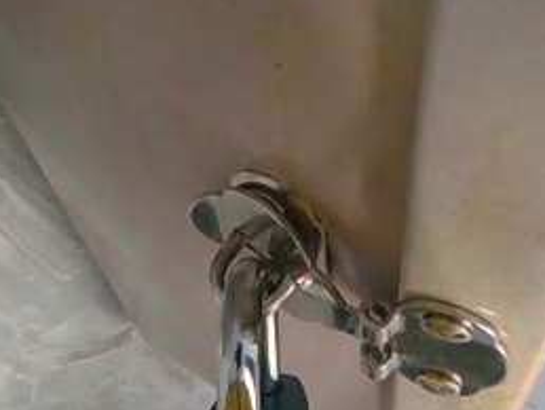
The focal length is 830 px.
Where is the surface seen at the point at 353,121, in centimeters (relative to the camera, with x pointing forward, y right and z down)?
(7.7, 0.7, -0.8)

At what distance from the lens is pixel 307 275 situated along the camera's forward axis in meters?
0.093

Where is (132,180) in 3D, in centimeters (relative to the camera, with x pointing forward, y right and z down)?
(12.1, -2.1, -0.4)

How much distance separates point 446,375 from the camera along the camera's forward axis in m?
0.098

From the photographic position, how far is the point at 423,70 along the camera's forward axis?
0.217 feet

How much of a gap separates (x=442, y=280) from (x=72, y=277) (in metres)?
0.110

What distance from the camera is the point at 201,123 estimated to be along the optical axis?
93mm

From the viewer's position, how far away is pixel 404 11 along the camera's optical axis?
0.063m

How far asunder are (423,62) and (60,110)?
6.5 centimetres

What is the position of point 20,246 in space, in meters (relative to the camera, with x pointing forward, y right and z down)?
(0.158, -0.049, 0.008)

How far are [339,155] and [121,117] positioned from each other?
0.035 meters

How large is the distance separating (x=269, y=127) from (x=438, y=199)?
1.9 centimetres

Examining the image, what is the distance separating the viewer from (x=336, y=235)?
0.307ft

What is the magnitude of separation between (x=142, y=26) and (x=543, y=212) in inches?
1.70

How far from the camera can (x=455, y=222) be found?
0.079 metres

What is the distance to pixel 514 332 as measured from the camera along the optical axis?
8.9 cm

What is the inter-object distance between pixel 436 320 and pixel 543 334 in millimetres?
11

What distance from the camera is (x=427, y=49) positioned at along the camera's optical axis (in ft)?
0.212
